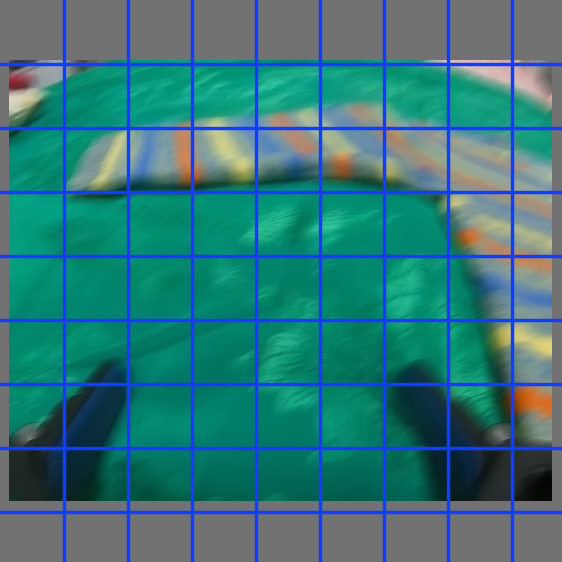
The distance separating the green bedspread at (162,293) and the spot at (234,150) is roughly 12.0 cm.
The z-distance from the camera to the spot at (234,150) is 19.7 cm.
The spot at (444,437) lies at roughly 7.1 cm from the camera.
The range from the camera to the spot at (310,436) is 8.7 cm.
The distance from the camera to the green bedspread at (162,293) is 12.1 cm.
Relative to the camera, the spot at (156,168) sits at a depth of 17.8 cm.
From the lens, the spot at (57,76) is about 147.1 cm away.
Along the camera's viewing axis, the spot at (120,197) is 17.0 cm out.
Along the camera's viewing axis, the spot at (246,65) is 42.9 cm out.
